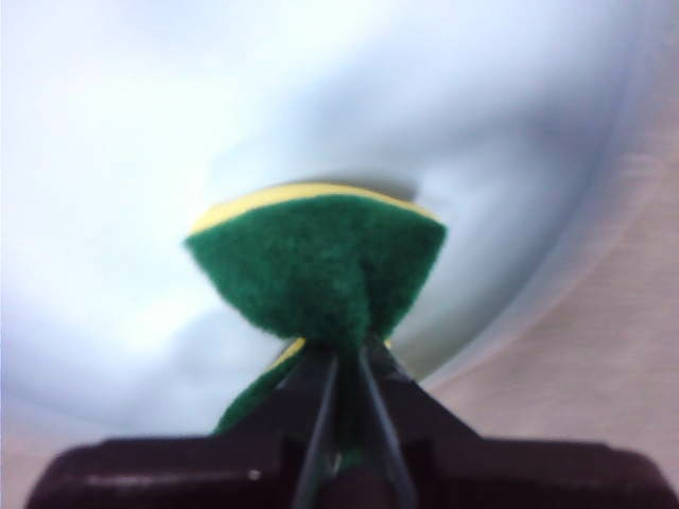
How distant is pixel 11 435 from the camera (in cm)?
18.1

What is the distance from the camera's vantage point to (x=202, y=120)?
0.602 ft

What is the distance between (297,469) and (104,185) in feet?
0.491

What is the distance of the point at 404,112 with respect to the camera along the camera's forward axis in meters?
0.199

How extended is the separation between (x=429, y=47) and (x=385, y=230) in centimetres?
10.1

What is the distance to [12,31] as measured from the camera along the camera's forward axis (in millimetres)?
168

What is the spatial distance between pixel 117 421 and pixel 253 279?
9.4 centimetres

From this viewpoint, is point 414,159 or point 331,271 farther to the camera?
point 414,159

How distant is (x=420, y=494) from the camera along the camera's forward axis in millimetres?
64

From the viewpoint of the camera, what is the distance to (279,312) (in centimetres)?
13.7

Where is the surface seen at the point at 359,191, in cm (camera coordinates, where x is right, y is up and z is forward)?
(0.5, 2.5, 19.6)

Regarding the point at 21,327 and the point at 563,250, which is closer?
the point at 21,327

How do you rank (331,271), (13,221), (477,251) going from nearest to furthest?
(331,271) < (13,221) < (477,251)

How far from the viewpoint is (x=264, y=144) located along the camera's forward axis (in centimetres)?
18.9

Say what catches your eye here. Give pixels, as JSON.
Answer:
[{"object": "pale shiny plate", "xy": [127, 159]}]

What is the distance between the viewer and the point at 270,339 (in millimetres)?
193

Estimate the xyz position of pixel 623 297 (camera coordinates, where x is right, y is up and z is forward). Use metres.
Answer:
(0.129, -0.021, 0.225)

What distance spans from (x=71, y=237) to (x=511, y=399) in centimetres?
19.4
